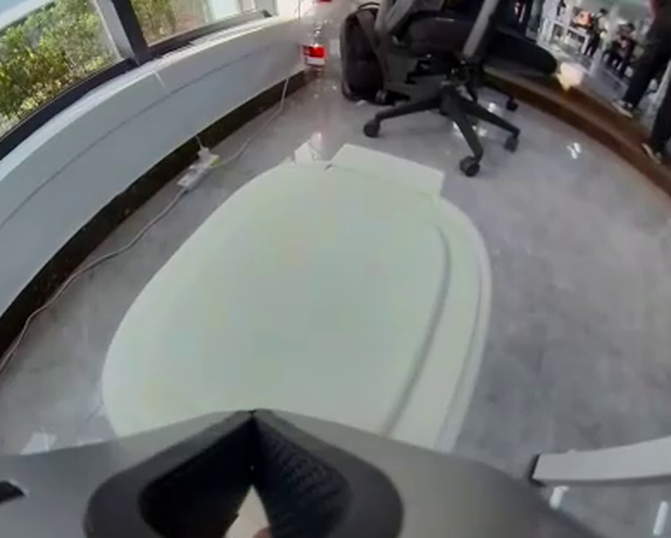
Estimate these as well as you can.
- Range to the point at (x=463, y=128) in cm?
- 88.4 cm
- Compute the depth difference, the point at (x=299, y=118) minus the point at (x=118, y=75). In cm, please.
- 45.3 cm
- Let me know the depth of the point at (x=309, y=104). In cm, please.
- 117.3 cm
